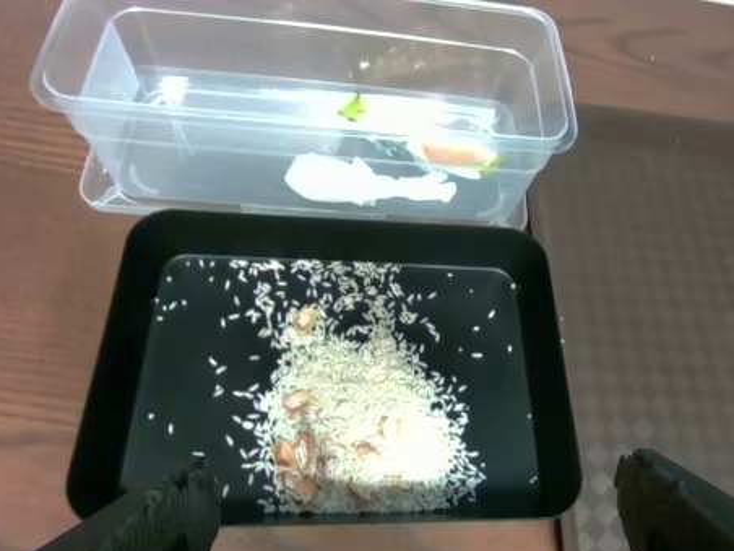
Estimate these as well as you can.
the rice grains near (362, 425) distance from fingertips (metres):
0.23
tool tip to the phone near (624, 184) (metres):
no phone visible
fingertip distance (the black tray near (109, 408)) (metres):
0.26
